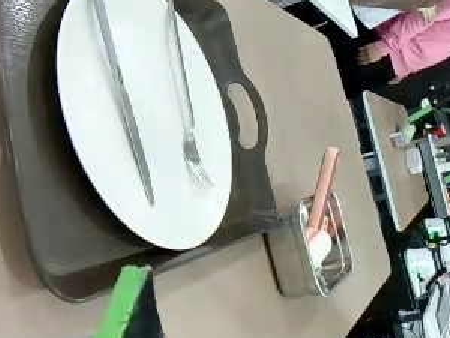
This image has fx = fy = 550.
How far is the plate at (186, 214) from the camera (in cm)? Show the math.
True span ≈ 21.0 cm
Edge pixels: (109, 25), (197, 245)
Apparent span = √((197 − 109)² + (245 − 25)²) = 237 px
Distance = focal length × true span ÷ apparent span = 550 × 21.0 ÷ 237 = 48.7 cm
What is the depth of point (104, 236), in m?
0.394
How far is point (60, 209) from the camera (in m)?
0.358
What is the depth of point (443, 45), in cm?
224.5
